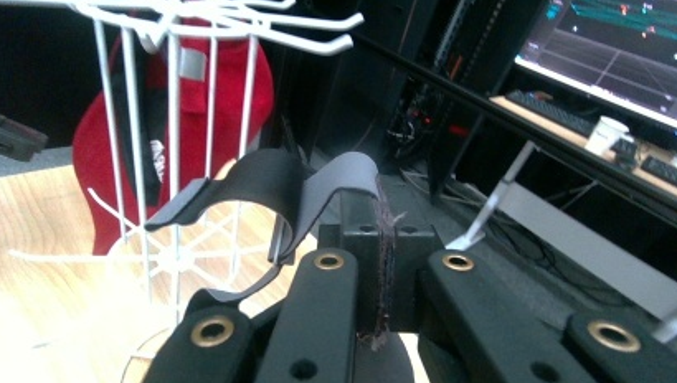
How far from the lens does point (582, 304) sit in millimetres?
1648

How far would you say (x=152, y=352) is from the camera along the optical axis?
42.5 centimetres

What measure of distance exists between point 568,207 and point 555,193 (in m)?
0.087

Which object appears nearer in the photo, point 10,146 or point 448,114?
point 10,146

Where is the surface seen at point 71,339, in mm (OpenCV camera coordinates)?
(-309, 171, 412)

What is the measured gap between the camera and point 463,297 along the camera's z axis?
0.203 ft

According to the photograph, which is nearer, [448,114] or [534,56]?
[534,56]

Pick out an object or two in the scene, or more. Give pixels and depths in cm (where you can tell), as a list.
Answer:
- rack (172,116): 22.4 cm
- visor (268,185)
- monitor (621,33): 117.6 cm

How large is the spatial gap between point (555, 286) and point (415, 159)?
996 mm

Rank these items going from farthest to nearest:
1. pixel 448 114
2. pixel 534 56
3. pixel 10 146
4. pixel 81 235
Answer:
pixel 448 114, pixel 534 56, pixel 81 235, pixel 10 146

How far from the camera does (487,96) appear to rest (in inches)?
57.14

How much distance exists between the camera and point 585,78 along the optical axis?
127.1 cm

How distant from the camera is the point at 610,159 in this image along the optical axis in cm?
105.9

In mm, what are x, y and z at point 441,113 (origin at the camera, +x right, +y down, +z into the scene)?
(594, -453, 2067)

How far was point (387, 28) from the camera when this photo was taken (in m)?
1.402

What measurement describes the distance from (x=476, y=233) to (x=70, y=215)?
5.308 feet

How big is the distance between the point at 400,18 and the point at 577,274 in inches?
60.12

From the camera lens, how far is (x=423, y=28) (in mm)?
1387
